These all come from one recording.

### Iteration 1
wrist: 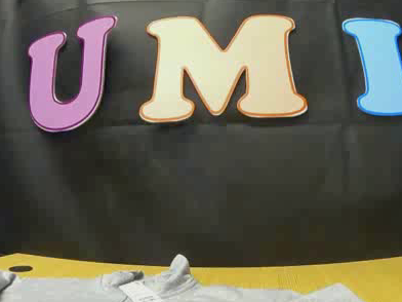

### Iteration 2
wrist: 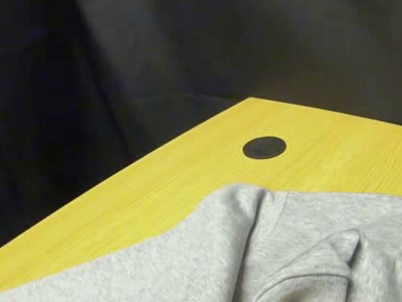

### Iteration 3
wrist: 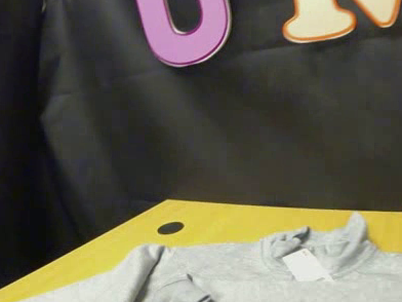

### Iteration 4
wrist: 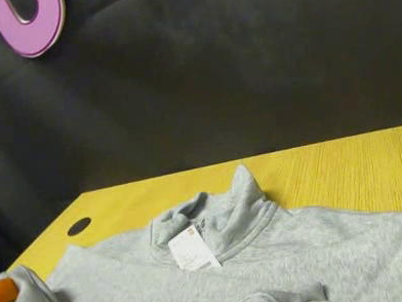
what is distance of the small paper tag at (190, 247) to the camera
34.2 centimetres
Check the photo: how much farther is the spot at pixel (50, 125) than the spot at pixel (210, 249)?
32.2 centimetres
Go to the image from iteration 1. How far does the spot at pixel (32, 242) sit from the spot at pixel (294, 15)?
94.5 centimetres
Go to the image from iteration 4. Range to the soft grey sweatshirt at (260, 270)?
25.7 centimetres
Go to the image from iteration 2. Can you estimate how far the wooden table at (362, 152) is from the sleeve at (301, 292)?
26.9 centimetres
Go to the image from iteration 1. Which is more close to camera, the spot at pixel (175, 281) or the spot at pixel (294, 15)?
the spot at pixel (175, 281)
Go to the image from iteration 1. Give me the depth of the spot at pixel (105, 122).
75.6 centimetres
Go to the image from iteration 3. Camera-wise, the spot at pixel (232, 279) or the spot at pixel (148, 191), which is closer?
the spot at pixel (232, 279)
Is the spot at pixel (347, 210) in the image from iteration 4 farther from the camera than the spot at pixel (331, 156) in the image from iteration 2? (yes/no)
no
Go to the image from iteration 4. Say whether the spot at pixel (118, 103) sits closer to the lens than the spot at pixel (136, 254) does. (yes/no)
no
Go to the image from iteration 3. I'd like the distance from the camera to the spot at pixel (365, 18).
45.1 centimetres
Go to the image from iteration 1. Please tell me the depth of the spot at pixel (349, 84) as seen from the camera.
70.1 centimetres
